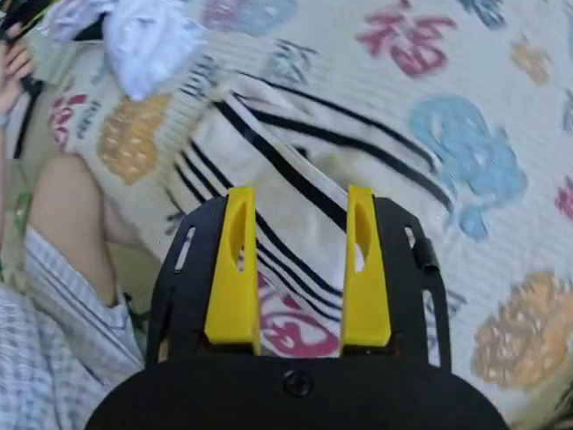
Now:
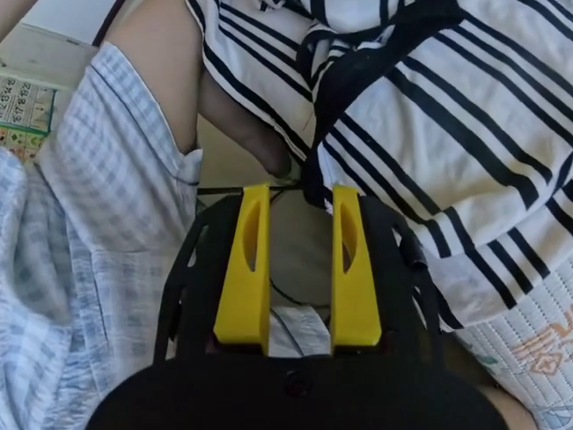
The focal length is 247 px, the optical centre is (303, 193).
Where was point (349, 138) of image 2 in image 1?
hidden
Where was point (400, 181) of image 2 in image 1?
hidden
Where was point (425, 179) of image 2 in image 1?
hidden
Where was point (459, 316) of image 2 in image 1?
hidden
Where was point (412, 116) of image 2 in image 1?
hidden
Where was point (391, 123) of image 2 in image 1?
hidden
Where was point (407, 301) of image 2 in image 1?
on the gripper
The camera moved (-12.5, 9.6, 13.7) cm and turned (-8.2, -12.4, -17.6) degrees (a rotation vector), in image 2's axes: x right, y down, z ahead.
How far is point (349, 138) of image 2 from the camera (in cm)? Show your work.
Match in image 1: hidden, so can't triangulate
Depth by eye: about 18.8 cm
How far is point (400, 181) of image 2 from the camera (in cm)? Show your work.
Match in image 1: hidden, so can't triangulate
Depth by eye: about 16.9 cm
